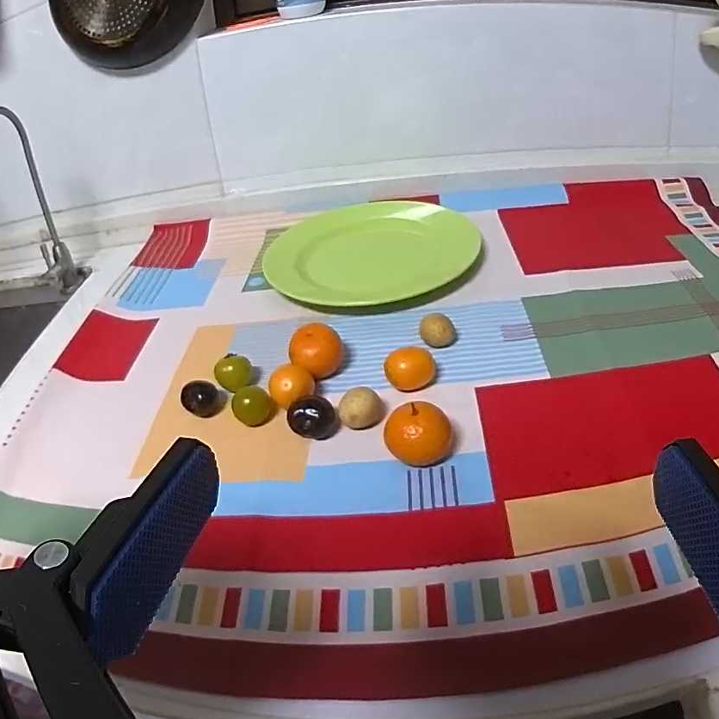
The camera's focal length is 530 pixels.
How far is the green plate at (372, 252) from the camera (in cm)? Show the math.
Real size ~ 22.0 cm
Edges: (262, 267), (483, 244)
Size in the image = sqrt((483 - 262)**2 + (267 - 244)**2) = 222 px
Depth = focal length * real size / size in the image = 530 * 22.0 / 222 = 52.5 cm
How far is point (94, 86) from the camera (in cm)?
54.5
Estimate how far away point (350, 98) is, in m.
0.60
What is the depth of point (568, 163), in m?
0.65
